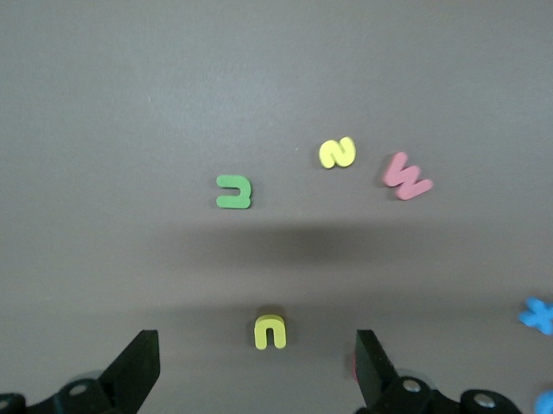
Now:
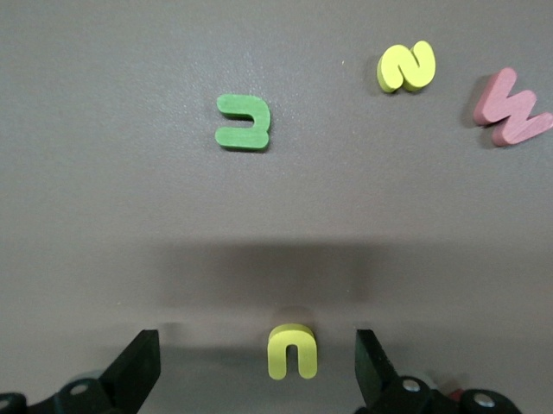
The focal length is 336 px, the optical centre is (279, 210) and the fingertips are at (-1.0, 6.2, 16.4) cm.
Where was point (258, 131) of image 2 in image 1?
[243, 197]
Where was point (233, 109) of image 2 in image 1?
[227, 185]
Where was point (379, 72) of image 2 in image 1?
[319, 157]
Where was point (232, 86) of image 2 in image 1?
[225, 170]
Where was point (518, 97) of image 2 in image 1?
[408, 170]
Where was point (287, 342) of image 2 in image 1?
[266, 327]
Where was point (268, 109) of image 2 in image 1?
[249, 184]
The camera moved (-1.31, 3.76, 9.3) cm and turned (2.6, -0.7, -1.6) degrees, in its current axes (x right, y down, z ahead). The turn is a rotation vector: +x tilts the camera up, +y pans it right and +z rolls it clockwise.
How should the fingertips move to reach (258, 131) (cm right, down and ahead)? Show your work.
Same point in image 1: (243, 197)
Lens distortion: small
With the camera's turn undone = (243, 197) rotated by (-2.6, 0.7, 1.6) degrees = (247, 211)
Parallax in y = 211 − 131 = 80 px
Pixels from centre = 211 − 210 = 1 px
Depth = (focal length × move down − pixels from centre × move ahead) / parallax = (336 × 3.76 − 1 × 9.3) / 80 = (1263.36 − 9.3) / 80 = 1254.06 / 80 = 15.7 cm
Right of the camera = (x − centre x) × depth / focal length = (258 − 279) × 15.7 / 336 = -1.0 cm
Down from the camera = (y − centre y) × depth / focal length = (131 − 210) × 15.7 / 336 = -3.7 cm
From the fingertips = (right, down, depth) − fingertips = (-1.0, -3.7, 15.7) − (-1.0, 6.2, 16.4) = (0.0, -9.9, -0.7) cm
Would the fingertips close on that exact spot? no
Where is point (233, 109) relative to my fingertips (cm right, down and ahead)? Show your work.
Same point in image 1: (227, 185)
Lens distortion: small
With the camera's turn undone = (227, 185) rotated by (-2.6, 0.7, 1.6) degrees = (232, 199)
Parallax in y = 199 − 109 = 90 px
Pixels from centre = 199 − 210 = -11 px
Depth = (focal length × move down − pixels from centre × move ahead) / parallax = (336 × 3.76 − (-11) × 9.3) / 90 = (1263.36 − (-102.3)) / 90 = 1365.66 / 90 = 15.2 cm
Right of the camera = (x − centre x) × depth / focal length = (233 − 279) × 15.2 / 336 = -2.1 cm
Down from the camera = (y − centre y) × depth / focal length = (109 − 210) × 15.2 / 336 = -4.6 cm
From the fingertips = (right, down, depth) − fingertips = (-2.1, -4.6, 15.2) − (-1.0, 6.2, 16.4) = (-1.1, -10.8, -1.2) cm
Would the fingertips close on that exact spot? no
